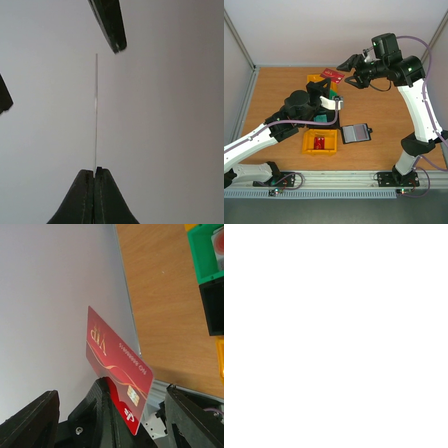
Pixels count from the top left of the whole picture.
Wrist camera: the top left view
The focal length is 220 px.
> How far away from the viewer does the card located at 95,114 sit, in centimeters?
58.4
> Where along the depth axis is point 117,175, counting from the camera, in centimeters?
59.6
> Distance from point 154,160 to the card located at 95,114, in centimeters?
19.7
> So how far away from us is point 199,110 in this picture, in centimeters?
63.0
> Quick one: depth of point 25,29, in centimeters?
55.0
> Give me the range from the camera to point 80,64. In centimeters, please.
57.6
